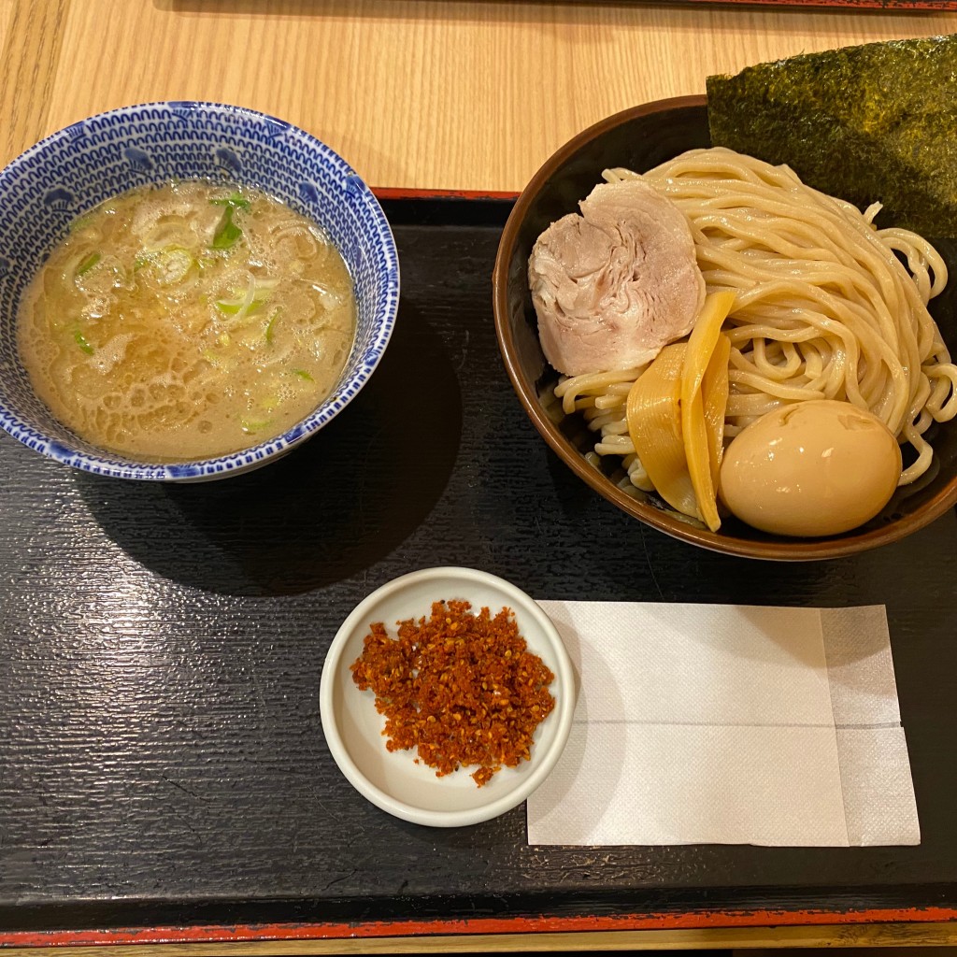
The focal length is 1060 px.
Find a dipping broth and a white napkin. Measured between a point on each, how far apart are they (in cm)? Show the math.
Dipping broth: at (187, 321), depth ≈ 34.8 cm
White napkin: at (728, 730), depth ≈ 34.8 cm
Difference across the image ≈ 22.3 cm
Depth difference = 34.8 - 34.8 = 0.0 cm
Straight-line distance = sqrt(difference across the image^2 + depth difference^2) = sqrt(22.3^2 + 0.0^2) = 22.3 cm
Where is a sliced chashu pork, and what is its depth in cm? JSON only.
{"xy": [614, 280], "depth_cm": 35.2}
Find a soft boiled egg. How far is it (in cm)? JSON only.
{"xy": [810, 470], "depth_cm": 31.6}
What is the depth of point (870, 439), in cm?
32.0
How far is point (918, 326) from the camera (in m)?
0.368
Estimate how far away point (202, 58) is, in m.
0.447
